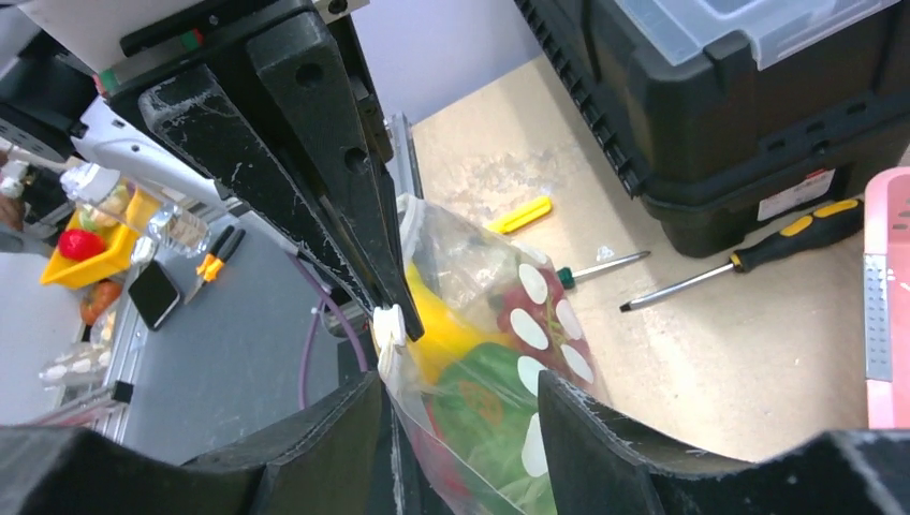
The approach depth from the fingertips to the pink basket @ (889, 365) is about 2.5 inches.
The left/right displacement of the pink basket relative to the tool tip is 9.4 inches to the right.
